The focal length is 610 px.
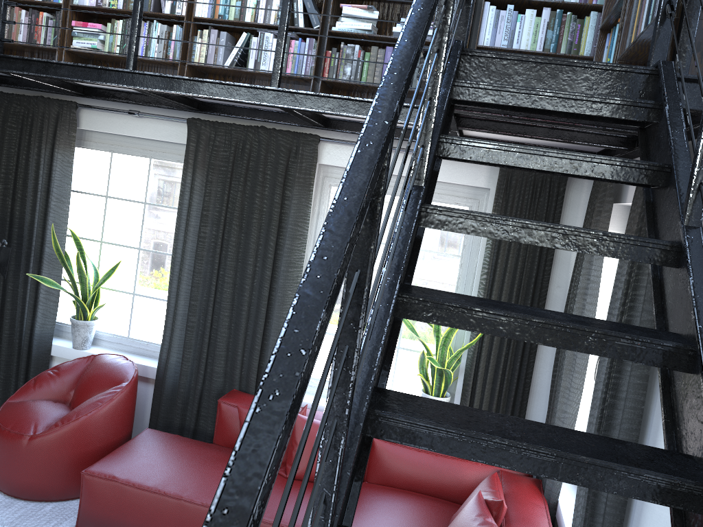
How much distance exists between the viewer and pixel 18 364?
177 inches

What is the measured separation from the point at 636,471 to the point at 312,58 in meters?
3.25

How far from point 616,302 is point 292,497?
6.58ft

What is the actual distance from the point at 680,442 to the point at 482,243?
9.20ft

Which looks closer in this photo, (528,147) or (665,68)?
(528,147)

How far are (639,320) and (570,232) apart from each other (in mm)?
1093

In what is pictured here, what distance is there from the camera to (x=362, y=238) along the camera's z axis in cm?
80

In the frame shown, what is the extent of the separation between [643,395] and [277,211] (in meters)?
2.51

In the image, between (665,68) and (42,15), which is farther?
(42,15)

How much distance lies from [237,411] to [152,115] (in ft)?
6.83

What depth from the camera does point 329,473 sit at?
0.83 m

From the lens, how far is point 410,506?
335 cm

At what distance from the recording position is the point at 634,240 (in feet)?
4.14

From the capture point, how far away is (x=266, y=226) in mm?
4053

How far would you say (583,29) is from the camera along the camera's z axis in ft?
11.3

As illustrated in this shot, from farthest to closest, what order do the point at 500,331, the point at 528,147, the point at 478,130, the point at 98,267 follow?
the point at 98,267
the point at 478,130
the point at 528,147
the point at 500,331

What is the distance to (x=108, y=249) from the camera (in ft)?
15.0

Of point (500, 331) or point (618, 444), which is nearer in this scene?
point (618, 444)

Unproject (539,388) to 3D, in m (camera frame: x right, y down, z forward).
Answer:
(1.19, 0.94, 3.83)

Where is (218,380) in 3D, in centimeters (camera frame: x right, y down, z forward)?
(-91, 97, 415)

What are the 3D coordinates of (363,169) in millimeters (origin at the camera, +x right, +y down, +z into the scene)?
(14, -80, 705)

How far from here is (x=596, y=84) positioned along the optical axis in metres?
1.71

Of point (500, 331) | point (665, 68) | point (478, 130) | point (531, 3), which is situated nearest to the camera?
point (500, 331)
